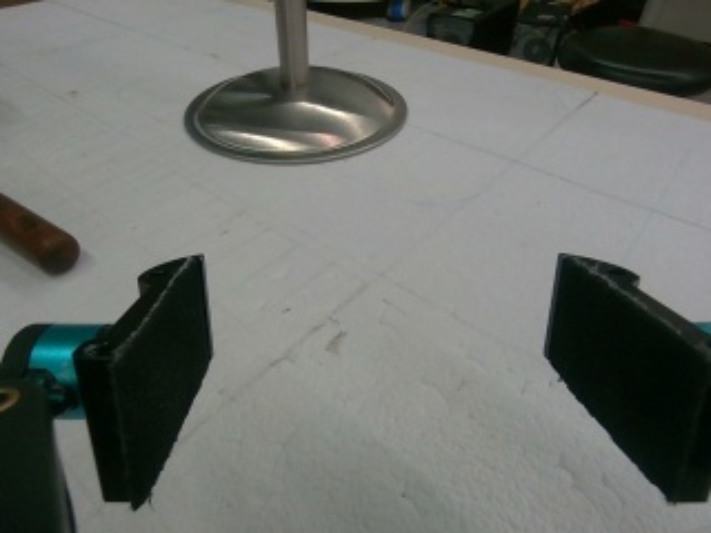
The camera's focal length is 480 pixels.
**Question:** distance camera pixel (627, 505)
**Answer:** ~13.4 cm.

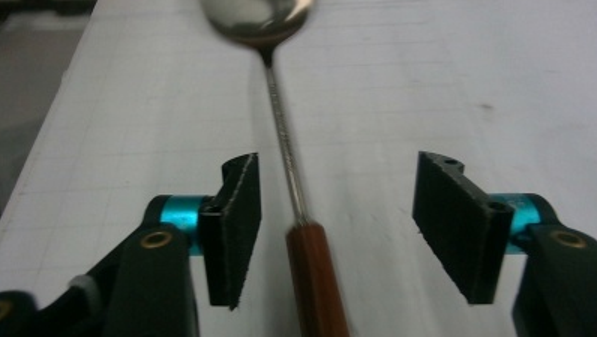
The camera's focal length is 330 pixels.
**Question:** distance camera pixel (261, 237)
**Answer:** ~15.1 cm.

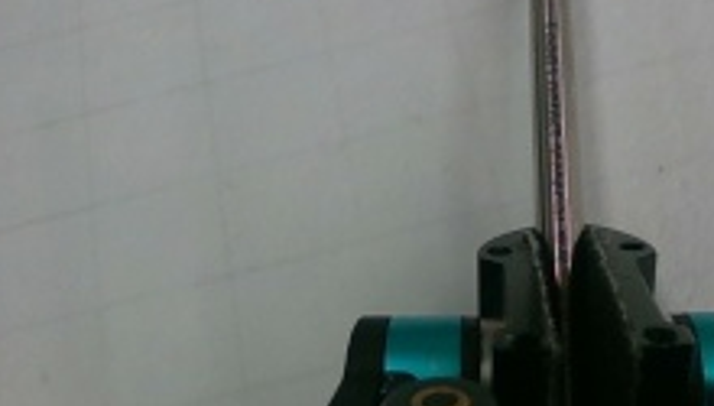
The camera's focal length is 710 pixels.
**Question:** distance camera pixel (413, 271)
**Answer:** ~11.7 cm.

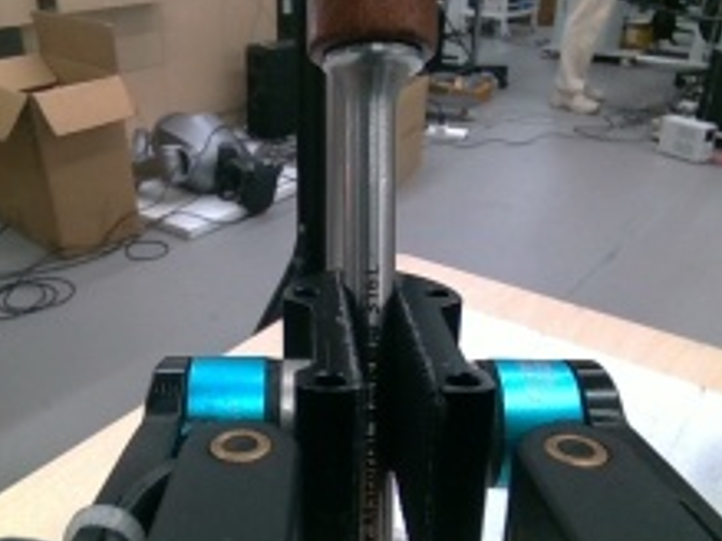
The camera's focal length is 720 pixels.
**Question:** distance camera pixel (344, 410)
**Answer:** ~7.7 cm.

